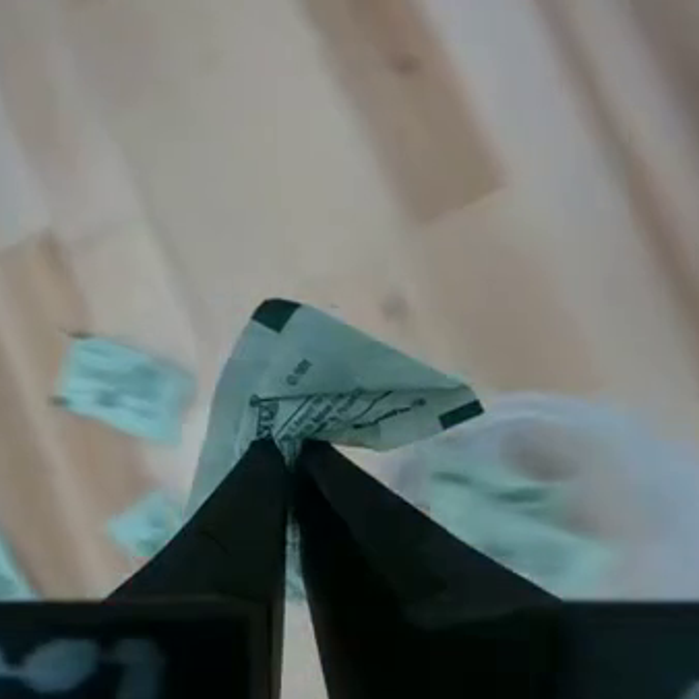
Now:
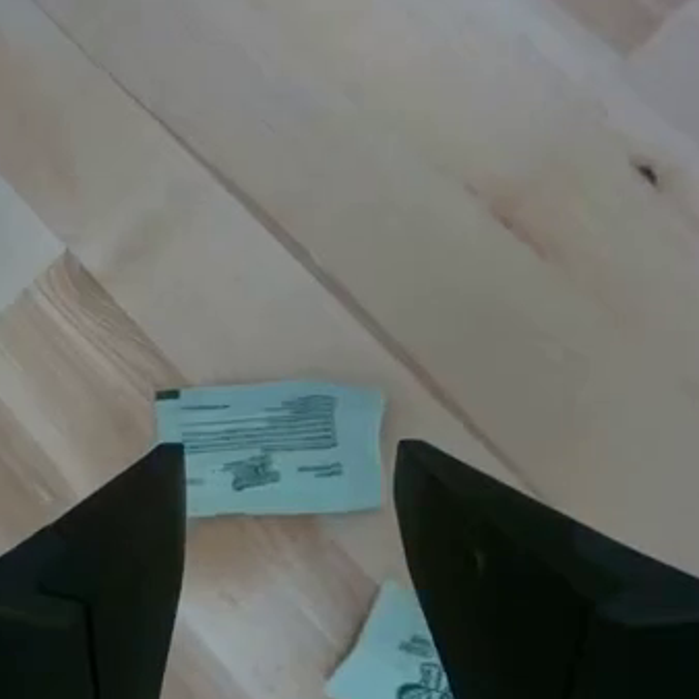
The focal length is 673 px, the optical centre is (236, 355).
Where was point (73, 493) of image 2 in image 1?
[17, 372]
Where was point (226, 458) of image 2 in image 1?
[103, 385]
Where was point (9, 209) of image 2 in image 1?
[28, 183]
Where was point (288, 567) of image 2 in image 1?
[117, 458]
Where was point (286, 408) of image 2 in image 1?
[145, 370]
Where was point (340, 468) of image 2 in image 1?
[161, 415]
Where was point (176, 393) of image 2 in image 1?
[89, 337]
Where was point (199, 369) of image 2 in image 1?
[106, 327]
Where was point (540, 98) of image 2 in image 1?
[363, 236]
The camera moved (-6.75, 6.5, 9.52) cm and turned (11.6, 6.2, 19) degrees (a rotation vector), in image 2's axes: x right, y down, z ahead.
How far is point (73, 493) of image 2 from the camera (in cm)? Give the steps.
Match in image 1: (17, 372)
Lens distortion: small
With the camera's turn undone = (17, 372) rotated by (-11.6, -6.2, -19) degrees = (-33, 602)
Parallax in y = 602 - 493 = 109 px
Pixels from centre = 602 - 355 = 247 px
Depth = (focal length * move down - pixels from centre * move ahead) / parallax = (673 * 6.5 - 247 * 9.52) / 109 = (4374.5 - 2351.44) / 109 = 2023.06 / 109 = 18.6 cm
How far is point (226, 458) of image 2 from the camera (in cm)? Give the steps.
Match in image 1: (103, 385)
Lens distortion: small
With the camera's turn undone = (103, 385) rotated by (-11.6, -6.2, -19) degrees = (62, 583)
Parallax in x = 62 - 226 = -164 px
Pixels from centre = 62 - 236 = -174 px
Depth = (focal length * move right - pixels from centre * move ahead) / parallax = (673 * (-6.75) - (-174) * 9.52) / (-164) = (-4542.75 - (-1656.48)) / (-164) = -2886.27 / (-164) = 17.6 cm
